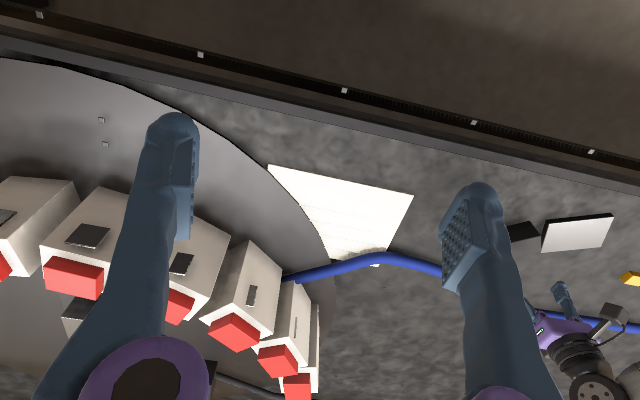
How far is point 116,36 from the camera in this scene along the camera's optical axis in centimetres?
100.8

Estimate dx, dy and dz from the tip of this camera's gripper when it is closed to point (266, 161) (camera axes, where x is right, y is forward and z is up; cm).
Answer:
(-10.8, 51.6, 6.6)

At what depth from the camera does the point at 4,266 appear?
554 mm

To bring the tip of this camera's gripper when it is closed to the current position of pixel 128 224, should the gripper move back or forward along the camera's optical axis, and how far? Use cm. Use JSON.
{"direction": "back", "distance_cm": 5.6}

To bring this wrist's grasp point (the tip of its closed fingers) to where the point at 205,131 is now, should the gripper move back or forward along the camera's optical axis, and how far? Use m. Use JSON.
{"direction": "forward", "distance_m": 0.465}

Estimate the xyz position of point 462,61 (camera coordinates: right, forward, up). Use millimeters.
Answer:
(542, 1274, 526)

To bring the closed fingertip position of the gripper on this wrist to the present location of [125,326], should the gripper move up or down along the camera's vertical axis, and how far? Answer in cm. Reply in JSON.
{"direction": "down", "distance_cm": 3.1}

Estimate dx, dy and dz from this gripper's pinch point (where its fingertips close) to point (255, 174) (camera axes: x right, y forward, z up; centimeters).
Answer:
(-12.9, 51.7, 4.1)

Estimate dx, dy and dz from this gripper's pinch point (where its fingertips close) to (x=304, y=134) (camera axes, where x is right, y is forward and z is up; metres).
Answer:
(-0.032, 0.481, 0.112)

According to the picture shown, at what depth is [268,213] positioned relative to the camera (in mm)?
709

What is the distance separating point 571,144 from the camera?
47.09 inches

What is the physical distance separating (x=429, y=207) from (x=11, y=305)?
112.3 centimetres

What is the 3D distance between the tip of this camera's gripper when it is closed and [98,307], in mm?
91

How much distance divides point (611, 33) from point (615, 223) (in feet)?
2.982

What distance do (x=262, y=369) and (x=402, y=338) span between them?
464mm

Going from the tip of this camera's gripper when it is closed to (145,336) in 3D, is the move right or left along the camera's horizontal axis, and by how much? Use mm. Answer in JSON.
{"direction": "left", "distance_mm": 35}

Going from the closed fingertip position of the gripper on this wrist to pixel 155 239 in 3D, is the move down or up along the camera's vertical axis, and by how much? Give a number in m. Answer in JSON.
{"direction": "down", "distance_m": 0.018}

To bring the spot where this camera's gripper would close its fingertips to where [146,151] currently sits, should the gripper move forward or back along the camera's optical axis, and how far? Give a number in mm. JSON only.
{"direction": "back", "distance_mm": 32}

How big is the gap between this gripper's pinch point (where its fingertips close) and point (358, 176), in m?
0.539

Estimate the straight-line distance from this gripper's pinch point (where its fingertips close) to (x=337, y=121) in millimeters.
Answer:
469
